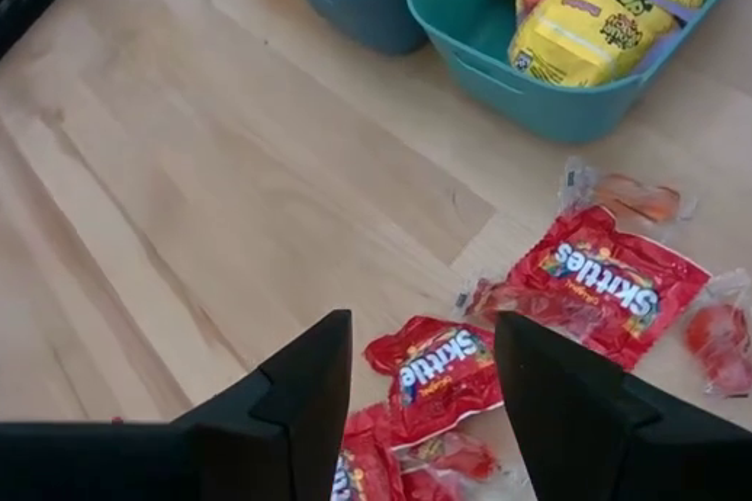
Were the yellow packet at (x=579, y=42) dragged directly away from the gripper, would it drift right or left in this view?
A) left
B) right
B
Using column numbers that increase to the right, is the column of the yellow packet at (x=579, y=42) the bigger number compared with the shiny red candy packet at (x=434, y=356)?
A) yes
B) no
A
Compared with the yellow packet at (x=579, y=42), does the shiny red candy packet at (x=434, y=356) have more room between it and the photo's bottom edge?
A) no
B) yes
A
